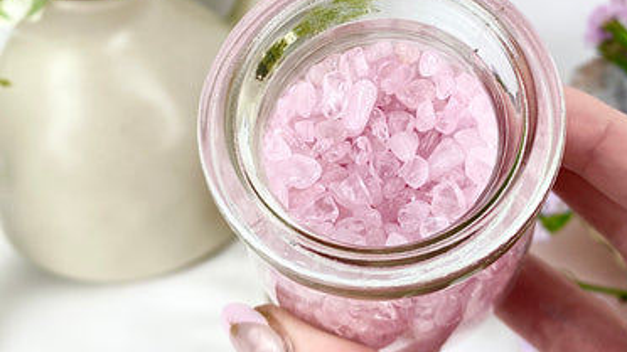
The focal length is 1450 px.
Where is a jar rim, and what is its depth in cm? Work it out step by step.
Location: (452, 240)
Edge pixels: (203, 95), (553, 176)
Apparent size = √((553 − 203)² + (176 − 95)²) = 359 px
Real size ≈ 6.0 cm
Depth = focal length × real size / apparent size = 1450 × 6.0 / 359 = 24.2 cm
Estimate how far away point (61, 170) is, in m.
0.32
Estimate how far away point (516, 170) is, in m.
0.24
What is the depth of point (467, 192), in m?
0.24
